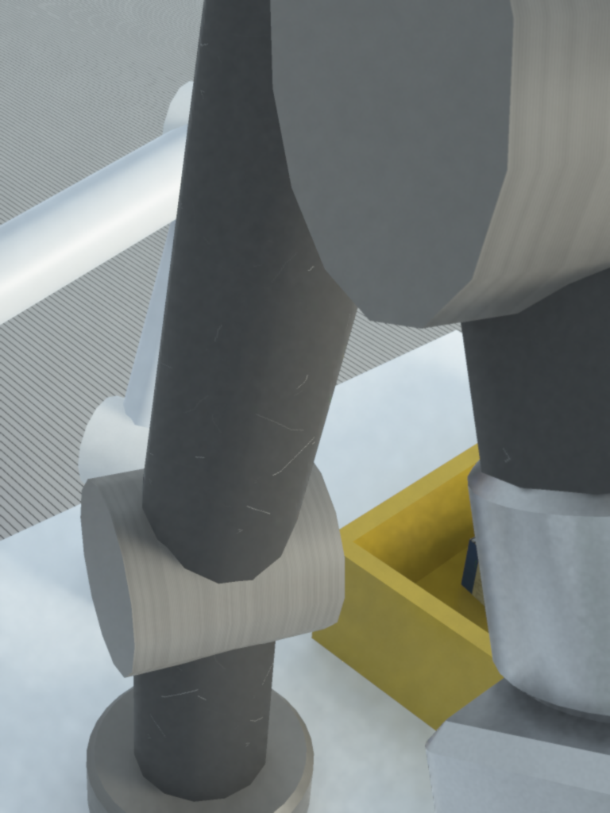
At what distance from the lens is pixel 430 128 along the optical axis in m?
0.187

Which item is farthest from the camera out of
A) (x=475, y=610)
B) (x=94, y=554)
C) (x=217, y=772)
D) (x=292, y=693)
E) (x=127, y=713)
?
(x=475, y=610)

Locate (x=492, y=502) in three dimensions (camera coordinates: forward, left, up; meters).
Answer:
(0.220, -0.032, -0.017)

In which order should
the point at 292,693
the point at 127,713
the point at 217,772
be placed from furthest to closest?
the point at 292,693 → the point at 127,713 → the point at 217,772

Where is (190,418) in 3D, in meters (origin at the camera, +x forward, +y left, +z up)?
(0.454, 0.041, -0.004)

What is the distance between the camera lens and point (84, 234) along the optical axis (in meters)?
0.644

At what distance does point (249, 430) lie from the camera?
1.470ft

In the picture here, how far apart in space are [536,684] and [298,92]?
11.2 cm

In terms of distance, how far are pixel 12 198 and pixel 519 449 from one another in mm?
2668

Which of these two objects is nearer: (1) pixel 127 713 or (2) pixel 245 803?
(2) pixel 245 803

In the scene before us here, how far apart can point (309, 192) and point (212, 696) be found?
0.377 metres

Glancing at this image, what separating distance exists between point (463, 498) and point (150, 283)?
1.780m

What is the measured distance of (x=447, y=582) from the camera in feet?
2.606

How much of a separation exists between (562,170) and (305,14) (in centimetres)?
6.9

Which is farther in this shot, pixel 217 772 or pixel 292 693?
pixel 292 693

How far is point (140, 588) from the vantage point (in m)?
0.509

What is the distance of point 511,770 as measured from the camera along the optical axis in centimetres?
21.2

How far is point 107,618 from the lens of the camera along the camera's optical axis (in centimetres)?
55.8

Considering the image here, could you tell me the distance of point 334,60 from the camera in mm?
213

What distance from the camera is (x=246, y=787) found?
2.018 feet

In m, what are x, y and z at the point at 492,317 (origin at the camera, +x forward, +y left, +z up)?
(0.204, -0.030, 0.014)

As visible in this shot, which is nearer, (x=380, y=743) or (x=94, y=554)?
(x=94, y=554)
